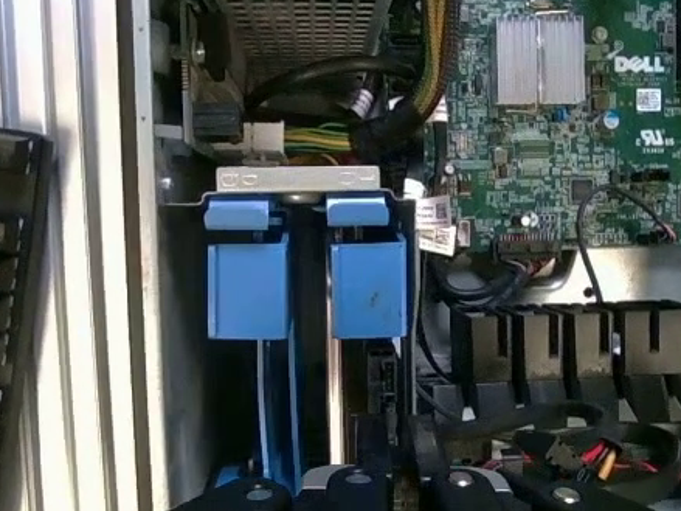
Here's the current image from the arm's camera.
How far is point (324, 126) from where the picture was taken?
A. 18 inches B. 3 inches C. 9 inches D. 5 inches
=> C.
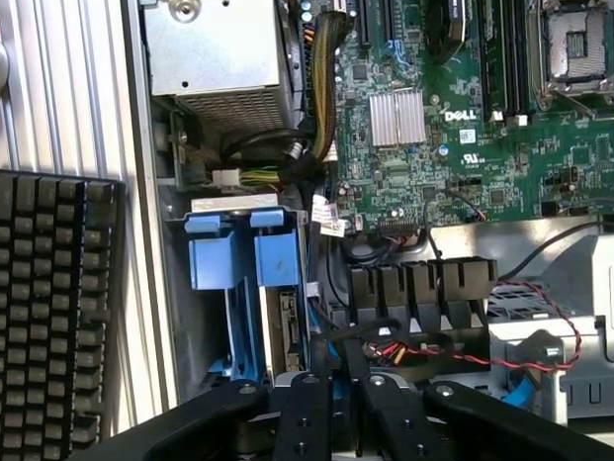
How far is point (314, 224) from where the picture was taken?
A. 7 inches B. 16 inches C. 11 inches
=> C.
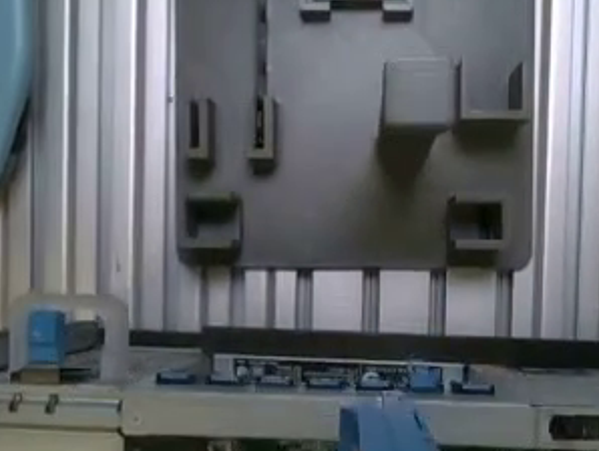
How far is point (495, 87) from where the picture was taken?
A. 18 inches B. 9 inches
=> A.
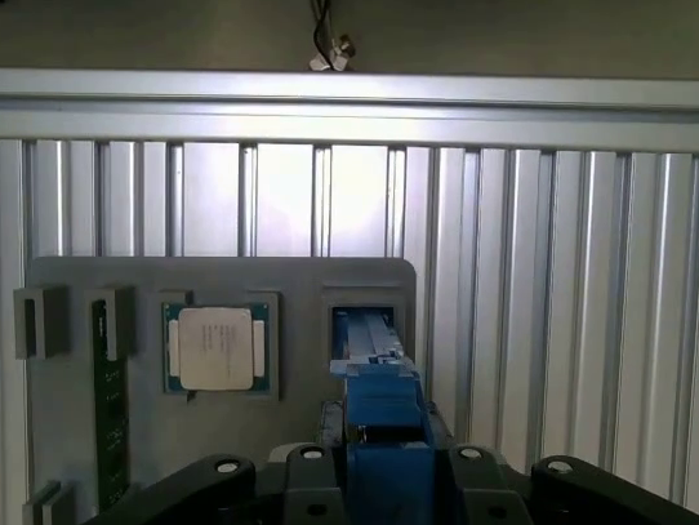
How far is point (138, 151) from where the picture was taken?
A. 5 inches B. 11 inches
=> B.
